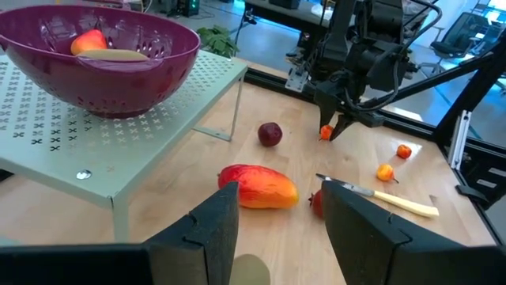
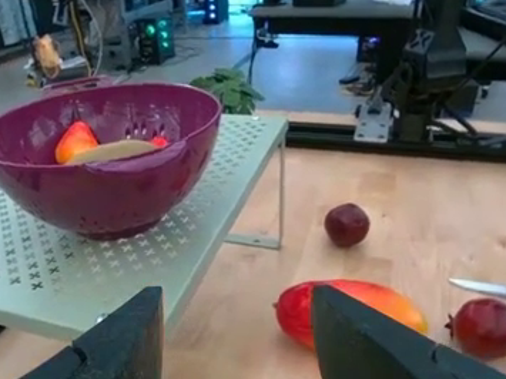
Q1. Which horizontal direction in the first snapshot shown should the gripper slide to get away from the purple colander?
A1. Right

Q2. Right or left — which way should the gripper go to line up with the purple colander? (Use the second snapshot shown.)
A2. Left

